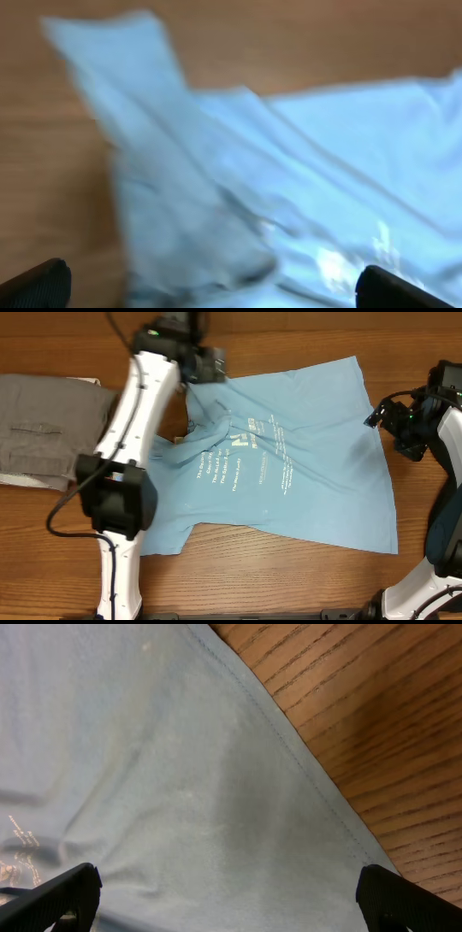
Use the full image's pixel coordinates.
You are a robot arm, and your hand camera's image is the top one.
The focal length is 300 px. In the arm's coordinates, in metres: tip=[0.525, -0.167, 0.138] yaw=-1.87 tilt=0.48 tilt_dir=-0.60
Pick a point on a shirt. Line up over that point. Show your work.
Shirt: at (196, 215)
Where the gripper would land: (186, 211)
Offset right in the image ≈ 0.007 m
Offset up in the image ≈ -0.003 m
Image right, in the arm's axes = (cos(yaw), sin(yaw)) = (cos(-1.87), sin(-1.87)) = (-0.295, -0.956)
Image up, in the arm's axes = (-sin(yaw), cos(yaw)) = (0.956, -0.295)
Move = offset right × image right + offset up × image up = 0.007 × (-0.295, -0.956) + (-0.003) × (0.956, -0.295) = (-0.005, -0.006) m
Goal = tip + move = (0.525, -0.167) + (-0.005, -0.006) = (0.520, -0.173) m
Distance to move = √((-0.005)² + (-0.006)²) = 0.008 m
Lined up before moving (within 0.02 m)? 0.008 < 0.02, so yes
